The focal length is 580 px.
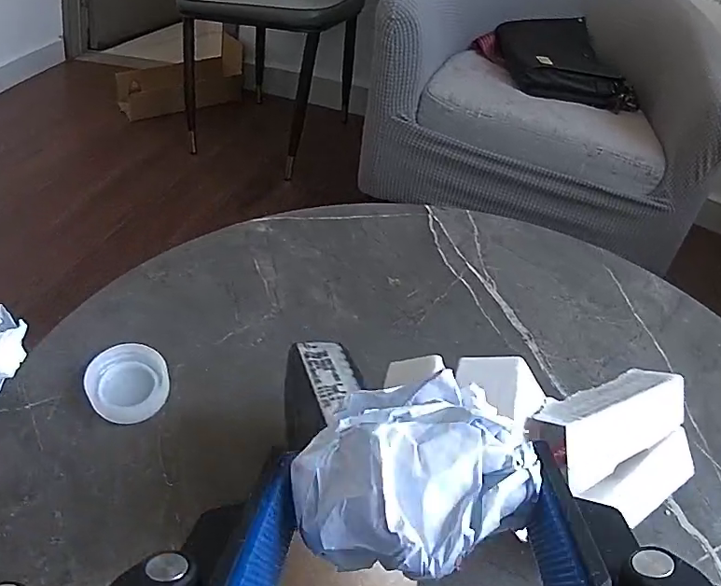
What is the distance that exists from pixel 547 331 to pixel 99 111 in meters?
1.769

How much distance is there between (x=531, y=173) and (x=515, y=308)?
754 mm

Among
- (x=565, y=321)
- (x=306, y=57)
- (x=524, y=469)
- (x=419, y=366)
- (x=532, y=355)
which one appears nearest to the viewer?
(x=524, y=469)

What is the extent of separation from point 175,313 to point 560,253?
25.2 cm

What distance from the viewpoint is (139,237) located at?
46.61 inches

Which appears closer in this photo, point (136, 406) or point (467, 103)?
point (136, 406)

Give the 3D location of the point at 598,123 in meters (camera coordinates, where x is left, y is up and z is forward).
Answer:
(-0.460, 0.335, 1.018)

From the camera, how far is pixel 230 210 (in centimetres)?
129.6

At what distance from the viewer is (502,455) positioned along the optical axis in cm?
9.8

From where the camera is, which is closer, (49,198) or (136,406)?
(136,406)

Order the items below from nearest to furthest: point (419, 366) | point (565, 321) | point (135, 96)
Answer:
point (419, 366) < point (565, 321) < point (135, 96)

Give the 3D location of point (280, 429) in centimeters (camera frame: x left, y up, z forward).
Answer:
(3.6, -6.0, 24.7)

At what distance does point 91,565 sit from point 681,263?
152.7 cm

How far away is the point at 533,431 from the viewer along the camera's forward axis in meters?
0.208

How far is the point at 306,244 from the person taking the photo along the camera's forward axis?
35.0 centimetres

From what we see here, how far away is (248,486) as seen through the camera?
0.224m

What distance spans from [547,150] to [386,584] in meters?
0.951

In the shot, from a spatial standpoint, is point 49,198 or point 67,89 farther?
point 67,89

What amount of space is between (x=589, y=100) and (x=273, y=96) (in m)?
1.090

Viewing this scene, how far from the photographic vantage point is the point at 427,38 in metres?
0.961

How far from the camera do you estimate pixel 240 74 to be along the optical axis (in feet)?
5.619

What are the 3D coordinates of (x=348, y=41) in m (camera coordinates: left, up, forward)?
(0.044, 0.716, 1.525)

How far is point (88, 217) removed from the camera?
4.023 ft
